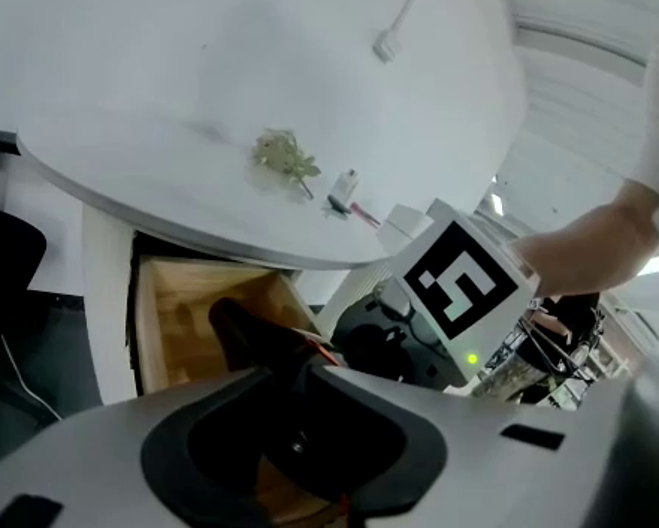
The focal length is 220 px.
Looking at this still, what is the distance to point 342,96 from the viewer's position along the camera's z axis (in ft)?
2.170

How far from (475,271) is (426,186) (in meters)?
1.328

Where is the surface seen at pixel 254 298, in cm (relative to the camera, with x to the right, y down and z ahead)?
(-12.4, 5.8, 36.0)

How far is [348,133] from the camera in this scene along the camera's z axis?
763 millimetres

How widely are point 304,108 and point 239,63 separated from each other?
234mm

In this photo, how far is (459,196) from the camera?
1.606 metres

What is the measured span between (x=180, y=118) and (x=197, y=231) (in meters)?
0.563

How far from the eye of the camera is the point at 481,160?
60.55 inches

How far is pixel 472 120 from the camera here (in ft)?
3.868

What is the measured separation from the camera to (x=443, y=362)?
0.478ft

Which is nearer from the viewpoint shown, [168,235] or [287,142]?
[168,235]

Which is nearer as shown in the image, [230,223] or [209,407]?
[209,407]

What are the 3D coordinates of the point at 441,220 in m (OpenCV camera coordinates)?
(0.063, -0.024, 0.123)

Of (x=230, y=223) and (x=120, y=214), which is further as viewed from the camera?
(x=230, y=223)

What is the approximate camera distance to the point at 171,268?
0.233 m

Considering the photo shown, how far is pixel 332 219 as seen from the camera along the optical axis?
1.099ft

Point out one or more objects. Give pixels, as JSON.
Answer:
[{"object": "nozzle", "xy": [251, 329]}]

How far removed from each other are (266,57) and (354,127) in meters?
0.394
